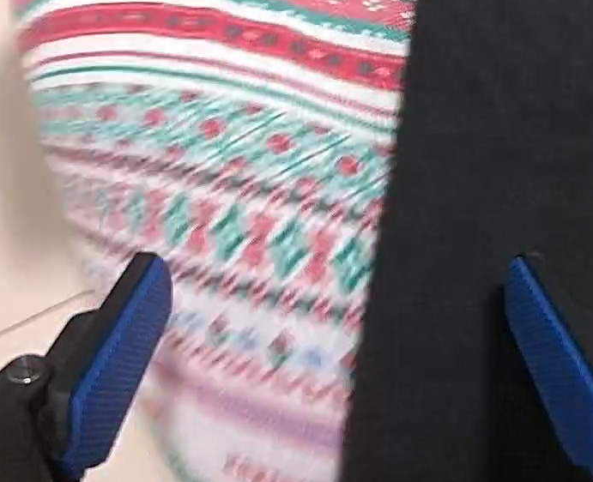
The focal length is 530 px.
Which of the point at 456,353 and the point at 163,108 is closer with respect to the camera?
the point at 456,353

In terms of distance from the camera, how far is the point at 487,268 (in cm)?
13.4

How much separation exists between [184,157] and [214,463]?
0.316ft

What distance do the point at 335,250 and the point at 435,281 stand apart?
30 mm

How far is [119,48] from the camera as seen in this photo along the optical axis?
0.178 metres

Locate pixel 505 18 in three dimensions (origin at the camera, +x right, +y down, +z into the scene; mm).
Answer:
(71, -74, 157)

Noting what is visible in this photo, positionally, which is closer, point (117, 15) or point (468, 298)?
point (468, 298)

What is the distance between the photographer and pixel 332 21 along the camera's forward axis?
6.84 inches

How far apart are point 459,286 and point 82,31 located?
16.9 centimetres

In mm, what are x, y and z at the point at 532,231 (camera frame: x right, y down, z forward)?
(64, -1, 135)

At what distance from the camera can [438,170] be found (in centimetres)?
14.4

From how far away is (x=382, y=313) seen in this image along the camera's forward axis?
13.6 cm

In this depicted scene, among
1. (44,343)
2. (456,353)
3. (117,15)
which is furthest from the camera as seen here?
(44,343)

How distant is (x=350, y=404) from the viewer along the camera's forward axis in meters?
0.133

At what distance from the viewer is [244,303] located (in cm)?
15.1

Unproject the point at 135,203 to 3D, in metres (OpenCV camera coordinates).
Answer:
(-0.053, -0.011, 0.170)

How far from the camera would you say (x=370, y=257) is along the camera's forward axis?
0.149 meters

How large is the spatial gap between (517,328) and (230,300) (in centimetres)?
7.9

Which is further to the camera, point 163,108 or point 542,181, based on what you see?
point 163,108

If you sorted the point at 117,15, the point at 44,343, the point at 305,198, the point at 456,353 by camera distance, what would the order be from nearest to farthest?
the point at 456,353 → the point at 305,198 → the point at 117,15 → the point at 44,343

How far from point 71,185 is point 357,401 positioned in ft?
0.452

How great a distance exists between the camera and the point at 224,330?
0.499 ft

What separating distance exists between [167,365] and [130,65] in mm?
104
